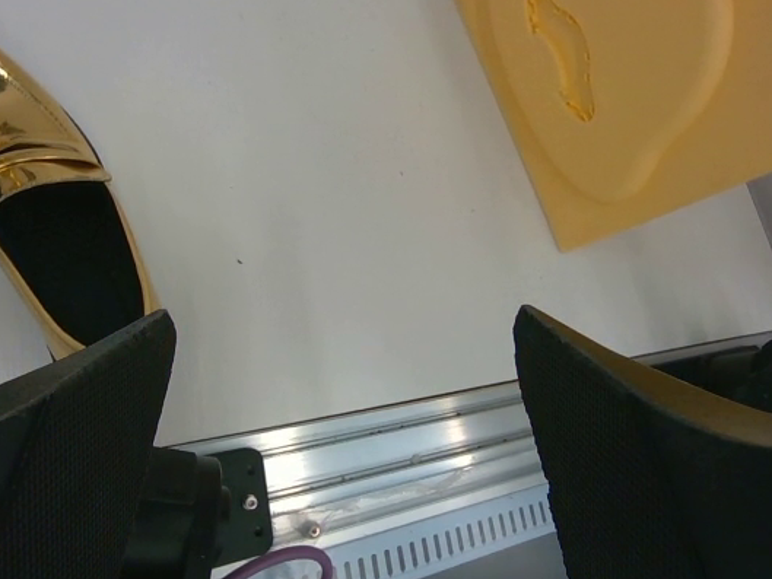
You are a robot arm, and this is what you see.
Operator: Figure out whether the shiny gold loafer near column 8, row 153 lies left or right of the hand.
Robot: left
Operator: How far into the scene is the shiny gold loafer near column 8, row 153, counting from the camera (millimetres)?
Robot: 340 mm
